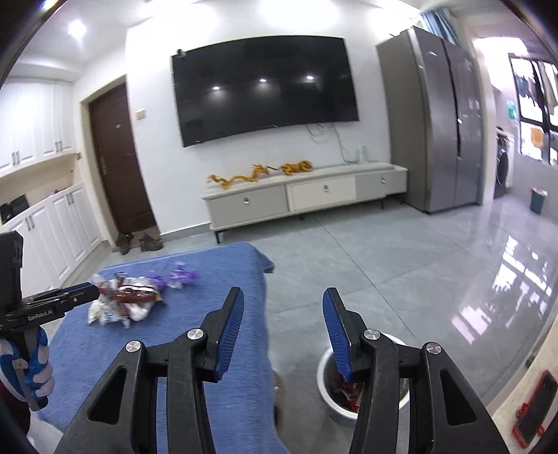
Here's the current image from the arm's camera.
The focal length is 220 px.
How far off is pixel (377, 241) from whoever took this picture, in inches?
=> around 54.8 in
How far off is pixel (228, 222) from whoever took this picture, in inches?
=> around 65.1 in
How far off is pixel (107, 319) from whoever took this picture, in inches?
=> around 12.9 in
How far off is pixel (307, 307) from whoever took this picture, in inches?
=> around 38.4 in
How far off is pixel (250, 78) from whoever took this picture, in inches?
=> around 54.2 in
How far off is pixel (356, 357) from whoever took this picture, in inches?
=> around 2.9 in
